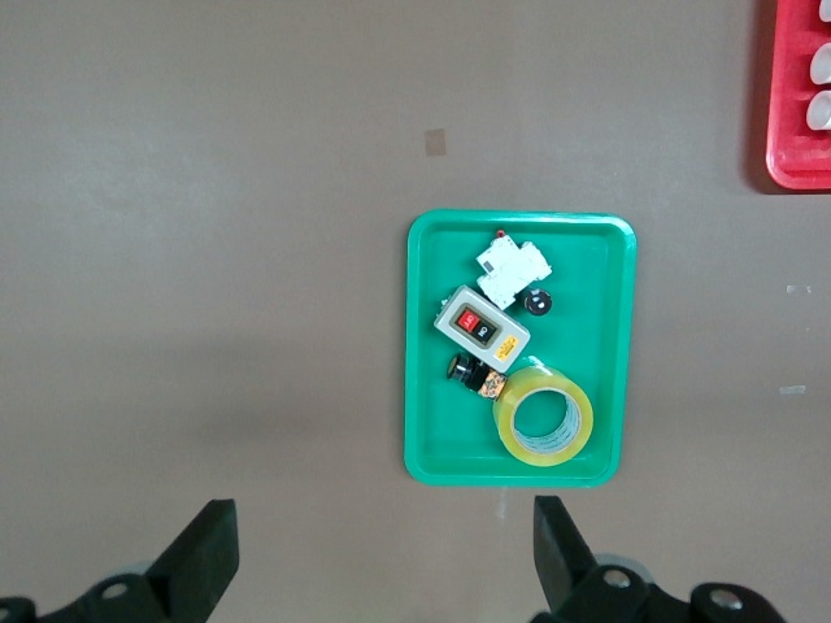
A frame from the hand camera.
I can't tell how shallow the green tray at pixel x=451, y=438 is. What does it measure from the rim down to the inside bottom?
28 mm
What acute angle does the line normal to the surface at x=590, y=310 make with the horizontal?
89 deg
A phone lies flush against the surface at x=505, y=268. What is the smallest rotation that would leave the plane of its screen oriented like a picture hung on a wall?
81 deg
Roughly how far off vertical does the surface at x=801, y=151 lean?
88 deg
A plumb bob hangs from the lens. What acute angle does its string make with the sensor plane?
83 deg
